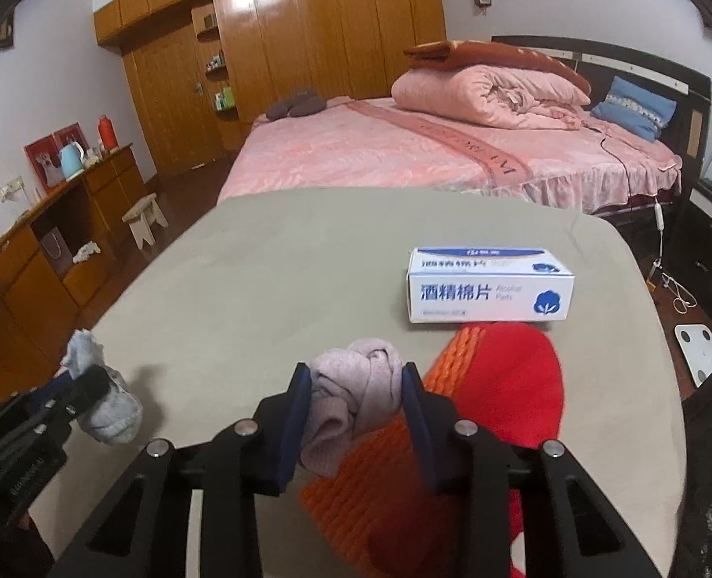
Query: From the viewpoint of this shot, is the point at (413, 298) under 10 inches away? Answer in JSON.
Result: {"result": true}
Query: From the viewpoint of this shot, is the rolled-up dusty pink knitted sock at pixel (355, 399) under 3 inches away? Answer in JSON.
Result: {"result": false}
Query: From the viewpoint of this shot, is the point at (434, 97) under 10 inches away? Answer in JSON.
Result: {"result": false}
